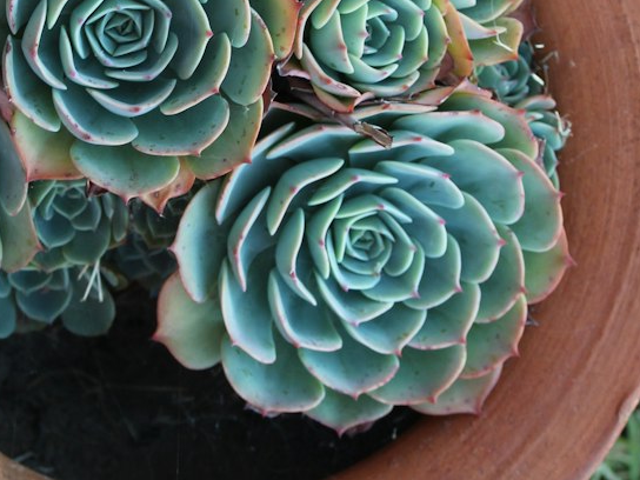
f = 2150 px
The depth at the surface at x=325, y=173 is 693 mm.
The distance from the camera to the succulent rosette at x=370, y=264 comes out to 693 mm.
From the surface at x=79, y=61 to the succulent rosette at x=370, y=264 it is 117 mm.
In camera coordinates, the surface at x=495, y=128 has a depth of 709 mm.
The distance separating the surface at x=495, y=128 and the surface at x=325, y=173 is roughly 61 mm.
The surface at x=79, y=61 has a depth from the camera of 660 mm.
